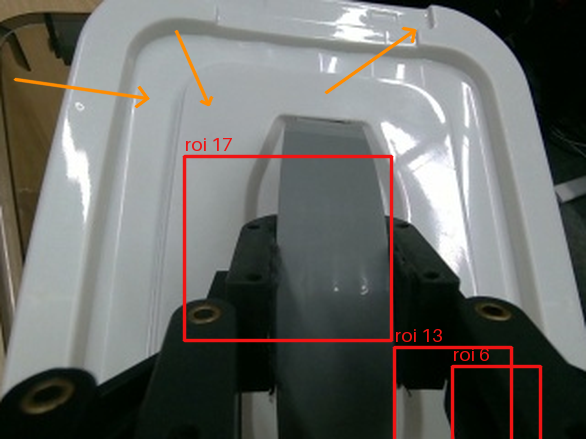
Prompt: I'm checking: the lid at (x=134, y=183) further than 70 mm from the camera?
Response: yes

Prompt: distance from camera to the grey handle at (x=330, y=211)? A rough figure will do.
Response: 92 mm

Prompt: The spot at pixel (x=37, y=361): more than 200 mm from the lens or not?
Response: no

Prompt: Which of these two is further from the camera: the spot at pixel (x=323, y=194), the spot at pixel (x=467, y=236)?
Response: the spot at pixel (x=467, y=236)

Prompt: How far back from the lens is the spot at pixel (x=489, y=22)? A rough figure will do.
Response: 1466 mm

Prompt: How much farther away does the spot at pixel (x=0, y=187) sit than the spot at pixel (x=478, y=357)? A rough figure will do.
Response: 99 mm

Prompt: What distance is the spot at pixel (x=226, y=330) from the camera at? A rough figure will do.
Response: 65 mm

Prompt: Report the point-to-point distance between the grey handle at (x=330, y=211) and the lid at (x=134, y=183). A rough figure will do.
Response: 91 mm

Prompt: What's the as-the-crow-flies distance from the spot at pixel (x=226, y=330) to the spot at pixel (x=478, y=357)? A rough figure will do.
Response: 40 mm

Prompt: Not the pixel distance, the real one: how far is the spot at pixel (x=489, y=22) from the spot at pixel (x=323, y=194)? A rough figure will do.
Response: 1711 mm

